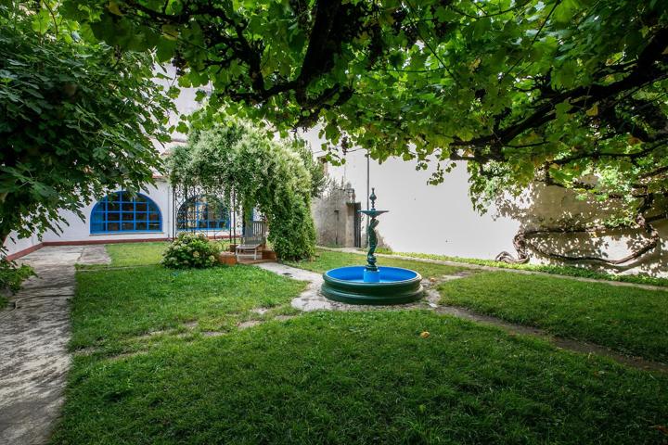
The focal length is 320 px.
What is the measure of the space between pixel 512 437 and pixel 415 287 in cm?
352

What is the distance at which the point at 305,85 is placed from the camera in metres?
2.12

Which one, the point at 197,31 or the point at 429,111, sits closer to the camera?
the point at 197,31

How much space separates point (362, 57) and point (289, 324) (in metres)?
3.20

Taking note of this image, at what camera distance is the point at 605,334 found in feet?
12.5

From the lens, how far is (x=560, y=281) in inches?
260

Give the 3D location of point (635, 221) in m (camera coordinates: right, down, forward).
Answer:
(6.78, -0.03, 7.14)

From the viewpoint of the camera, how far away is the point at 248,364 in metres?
3.07

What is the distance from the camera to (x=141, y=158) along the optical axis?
3.36 meters

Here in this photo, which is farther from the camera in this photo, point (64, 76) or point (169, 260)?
point (169, 260)

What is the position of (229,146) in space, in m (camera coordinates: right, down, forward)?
(-2.90, -2.12, 8.80)

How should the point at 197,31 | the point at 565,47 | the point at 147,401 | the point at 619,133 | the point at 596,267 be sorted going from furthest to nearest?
the point at 596,267, the point at 619,133, the point at 147,401, the point at 565,47, the point at 197,31

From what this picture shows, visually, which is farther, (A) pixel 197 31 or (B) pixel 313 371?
(B) pixel 313 371

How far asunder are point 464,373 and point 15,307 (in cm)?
640

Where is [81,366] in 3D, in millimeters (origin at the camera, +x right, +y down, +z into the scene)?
(-2426, 1384, 3045)

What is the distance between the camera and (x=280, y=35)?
1653mm

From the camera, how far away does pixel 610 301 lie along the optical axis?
16.8 feet

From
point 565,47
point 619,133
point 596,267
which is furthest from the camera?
point 596,267

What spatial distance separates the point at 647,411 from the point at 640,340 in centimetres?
169

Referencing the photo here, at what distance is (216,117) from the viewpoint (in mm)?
3205

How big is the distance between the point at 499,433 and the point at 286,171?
7.95 meters

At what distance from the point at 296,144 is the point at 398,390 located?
267 centimetres

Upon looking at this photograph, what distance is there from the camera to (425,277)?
7.32m
